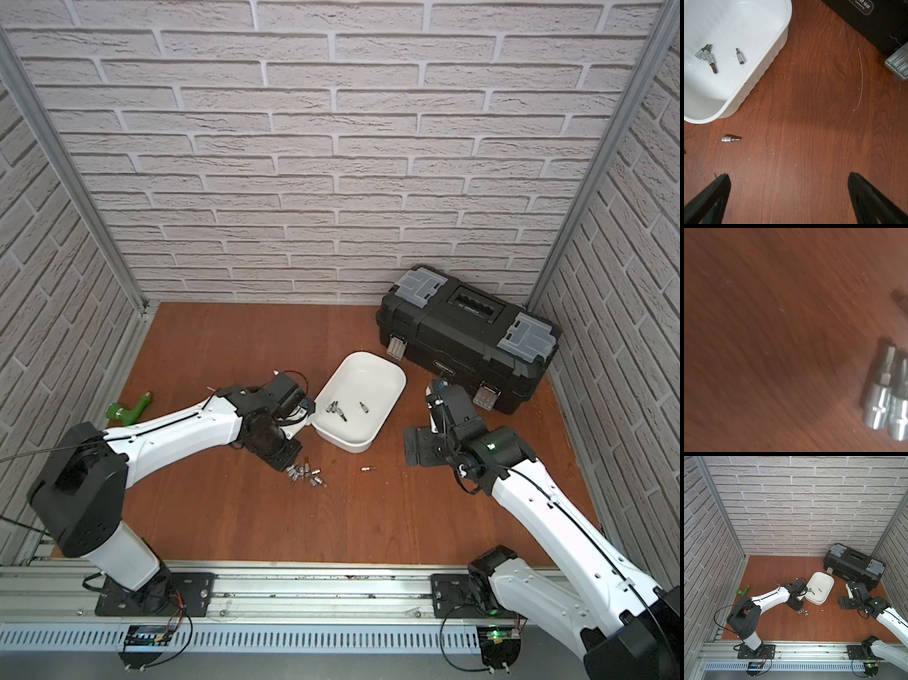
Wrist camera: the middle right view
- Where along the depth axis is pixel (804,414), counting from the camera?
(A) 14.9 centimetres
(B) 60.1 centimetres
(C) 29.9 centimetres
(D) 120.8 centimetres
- A
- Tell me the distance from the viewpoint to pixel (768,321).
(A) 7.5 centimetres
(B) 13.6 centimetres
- B
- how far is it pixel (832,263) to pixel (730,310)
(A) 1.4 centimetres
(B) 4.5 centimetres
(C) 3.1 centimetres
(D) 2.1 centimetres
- B
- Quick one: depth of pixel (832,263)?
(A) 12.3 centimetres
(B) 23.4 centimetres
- A
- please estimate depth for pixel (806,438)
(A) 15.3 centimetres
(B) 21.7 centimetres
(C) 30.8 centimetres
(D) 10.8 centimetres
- A
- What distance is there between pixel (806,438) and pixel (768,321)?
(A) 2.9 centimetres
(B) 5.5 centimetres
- B
